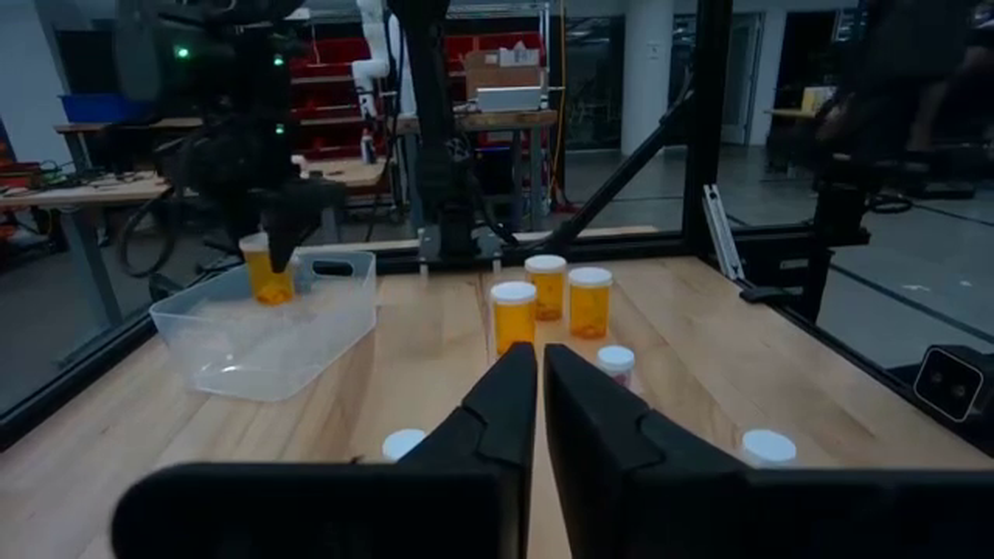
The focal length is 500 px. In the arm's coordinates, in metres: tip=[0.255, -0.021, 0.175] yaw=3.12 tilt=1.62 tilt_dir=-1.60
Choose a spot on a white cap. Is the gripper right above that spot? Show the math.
White cap: pixel (513, 292)
Where the gripper would land: below the image
Error right in the image ~ -0.002 m
Error up in the image ~ 0.365 m
Image right, in the arm's axes = (cos(yaw), sin(yaw)) = (cos(3.12), sin(3.12)) = (-1.000, 0.022)
Image up, in the arm's axes = (-sin(yaw), cos(yaw)) = (-0.022, -1.000)
Move = error right * image right + error up * image up = -0.002 * (-1.000, 0.022) + 0.365 * (-0.022, -1.000) = (-0.006, -0.365) m
Target = tip + move = (0.255, -0.021) + (-0.006, -0.365) = (0.249, -0.386) m
Distance to move = sqrt((-0.006)**2 + (-0.365)**2) = 0.365 m
Lined up (within 0.02 m)? 0.365 >= 0.02, so no
